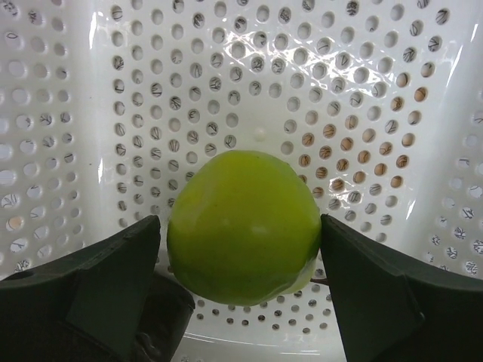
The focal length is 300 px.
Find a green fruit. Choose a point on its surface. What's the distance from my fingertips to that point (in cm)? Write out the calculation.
Where the fingertips would meet: pixel (238, 222), depth ~ 14.9 cm
Green fruit: pixel (244, 228), depth ~ 11.9 cm
Forward = object depth - fingertip depth = 11.9 - 14.9 = -3.0 cm
Right of the fingertips ~ 0.2 cm
Down from the fingertips ~ -0.2 cm
Total distance = sqrt(forward**2 + right**2 + down**2) = sqrt((-3.0)**2 + 0.2**2 + (-0.2)**2) = 3.0 cm
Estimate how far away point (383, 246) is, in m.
0.101
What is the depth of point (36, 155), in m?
0.142
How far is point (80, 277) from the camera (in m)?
0.076
